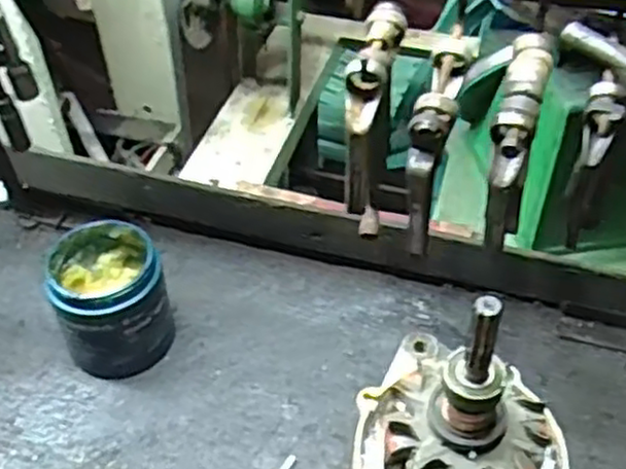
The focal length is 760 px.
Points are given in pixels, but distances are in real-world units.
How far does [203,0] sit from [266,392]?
48.6 cm

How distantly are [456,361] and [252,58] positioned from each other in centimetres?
69.1

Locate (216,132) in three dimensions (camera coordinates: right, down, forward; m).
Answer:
(-0.124, -0.132, 0.980)

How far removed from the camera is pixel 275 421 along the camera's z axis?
615 millimetres

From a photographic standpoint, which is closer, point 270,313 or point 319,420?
point 319,420

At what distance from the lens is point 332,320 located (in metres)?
0.683

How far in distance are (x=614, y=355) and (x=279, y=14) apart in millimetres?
532

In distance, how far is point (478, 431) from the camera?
437 mm

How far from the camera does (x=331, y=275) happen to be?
0.716m

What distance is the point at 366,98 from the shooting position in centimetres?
44.7

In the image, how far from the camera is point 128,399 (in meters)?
0.637

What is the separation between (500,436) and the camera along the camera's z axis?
1.456ft

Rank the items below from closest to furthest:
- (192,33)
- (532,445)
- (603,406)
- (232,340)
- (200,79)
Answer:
(532,445)
(603,406)
(232,340)
(192,33)
(200,79)

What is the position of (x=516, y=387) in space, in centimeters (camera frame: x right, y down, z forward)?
(12.9, 9.7, 48.1)

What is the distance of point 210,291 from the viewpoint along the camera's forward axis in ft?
2.355

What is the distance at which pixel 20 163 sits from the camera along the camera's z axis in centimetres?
73.2

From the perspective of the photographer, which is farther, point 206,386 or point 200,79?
point 200,79

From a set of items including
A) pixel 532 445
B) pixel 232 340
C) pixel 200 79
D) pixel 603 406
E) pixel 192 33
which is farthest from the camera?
pixel 200 79

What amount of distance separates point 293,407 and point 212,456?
7.6 centimetres

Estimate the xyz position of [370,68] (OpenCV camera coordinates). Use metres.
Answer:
(0.032, -0.093, 0.426)

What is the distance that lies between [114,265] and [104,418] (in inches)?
5.11

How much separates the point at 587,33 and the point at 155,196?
450 millimetres
